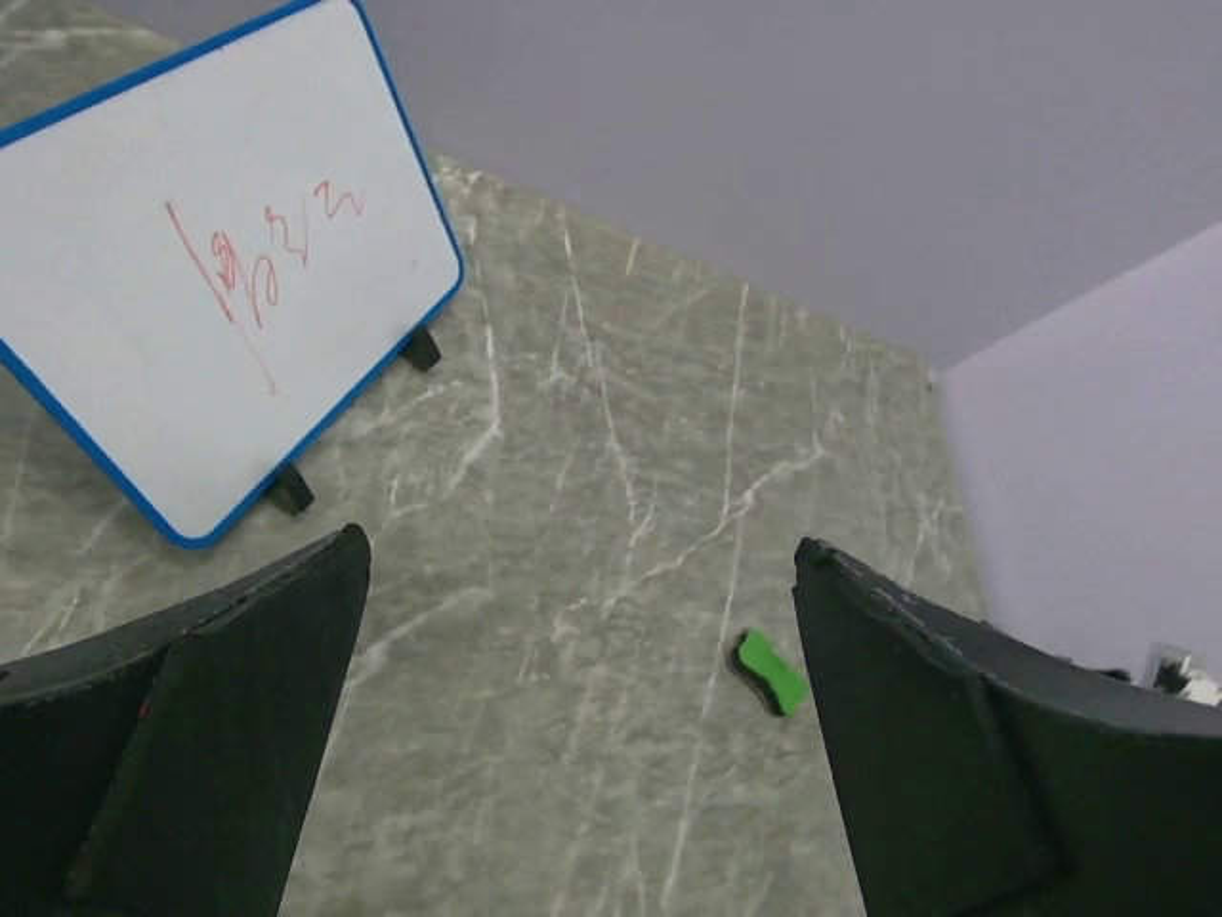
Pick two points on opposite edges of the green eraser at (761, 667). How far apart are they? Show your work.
Actual span ≈ 7.6 cm
Opposite edges: (736, 641), (798, 706)
Span in pixels = √((798 - 736)² + (706 - 641)²) = 90 px
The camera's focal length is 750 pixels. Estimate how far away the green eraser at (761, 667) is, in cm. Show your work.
Depth = focal length · actual span / span in pixels = 750 · 7.6 / 90 = 63.3 cm
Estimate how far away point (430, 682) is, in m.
0.481
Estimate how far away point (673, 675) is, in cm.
59.0
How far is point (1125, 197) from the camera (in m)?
0.755
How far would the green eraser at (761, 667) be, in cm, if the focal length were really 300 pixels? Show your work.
Depth = focal length · actual span / span in pixels = 300 · 7.6 / 90 = 25.3 cm
